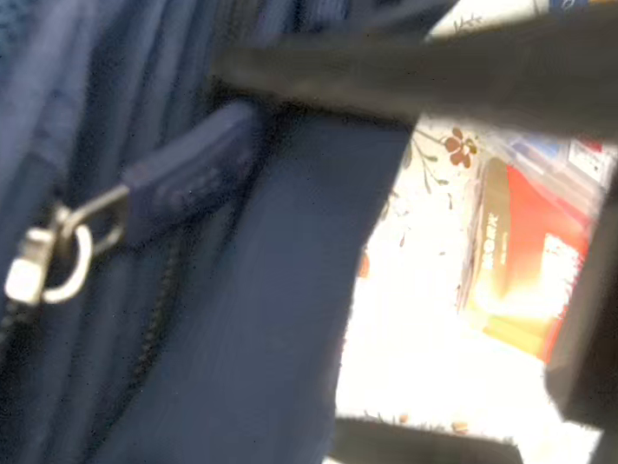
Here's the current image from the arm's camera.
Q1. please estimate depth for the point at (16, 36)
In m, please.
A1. 0.067 meters.

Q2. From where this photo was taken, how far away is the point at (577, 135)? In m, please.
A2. 0.069 meters.

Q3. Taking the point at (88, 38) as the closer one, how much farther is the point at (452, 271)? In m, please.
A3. 0.185 meters.

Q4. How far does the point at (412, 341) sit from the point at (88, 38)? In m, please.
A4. 0.193 meters.

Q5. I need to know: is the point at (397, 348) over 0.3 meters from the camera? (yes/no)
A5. No.

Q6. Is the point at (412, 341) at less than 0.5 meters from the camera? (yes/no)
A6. Yes.

